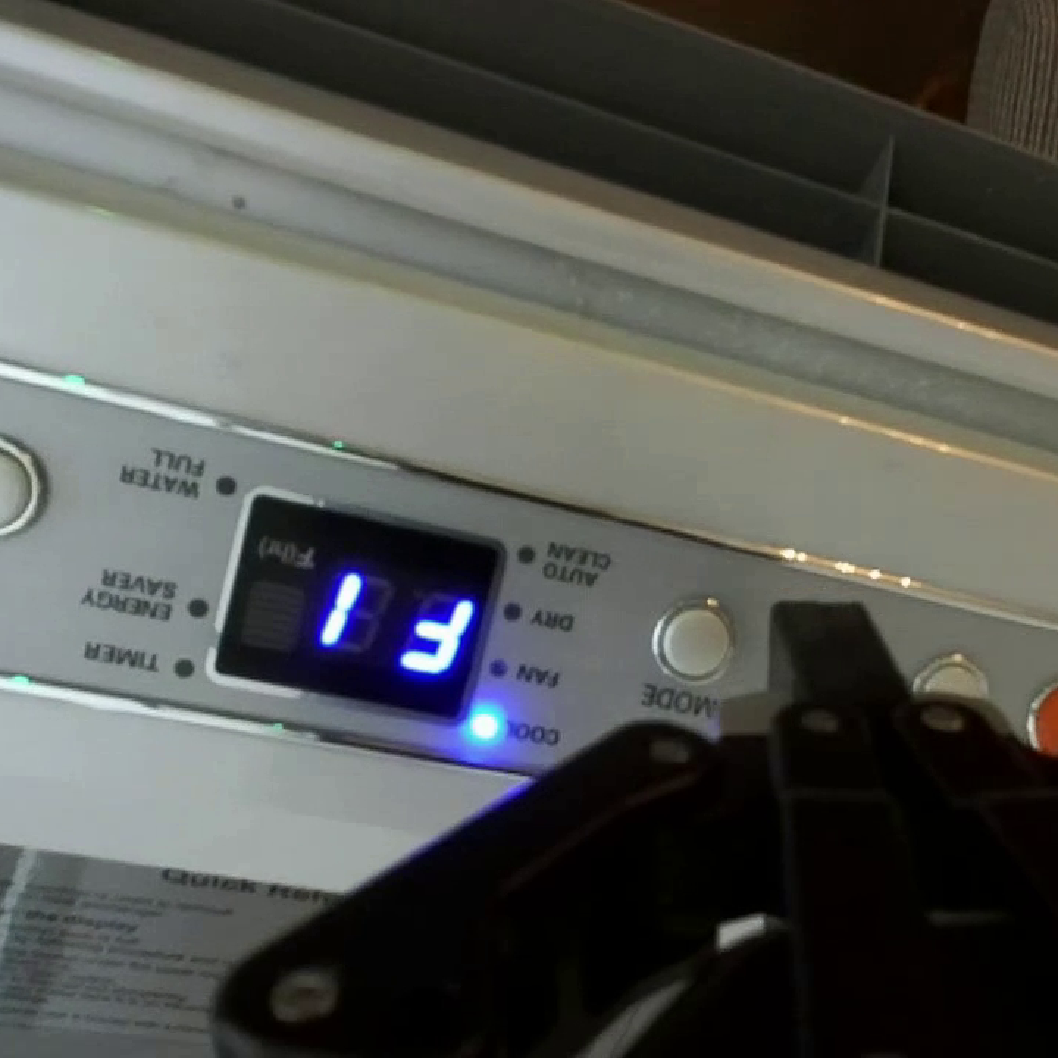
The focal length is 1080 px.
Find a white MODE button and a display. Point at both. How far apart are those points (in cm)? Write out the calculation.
White MODE button: at (692, 642), depth ≈ 19.0 cm
Display: at (359, 606), depth ≈ 17.8 cm
Offset in the image plane ≈ 5.6 cm
Depth offset = 19.0 − 17.8 = 1.2 cm
Distance = √(offset in the image plane² + depth offset²) = √(5.6² + 1.2²) = 5.7 cm
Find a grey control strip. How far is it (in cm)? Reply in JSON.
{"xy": [66, 529], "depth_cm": 16.7}
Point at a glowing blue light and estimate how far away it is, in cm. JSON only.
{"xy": [484, 725], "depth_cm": 18.6}
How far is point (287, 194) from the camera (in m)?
0.179
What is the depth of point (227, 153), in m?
0.176
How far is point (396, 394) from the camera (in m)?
0.174
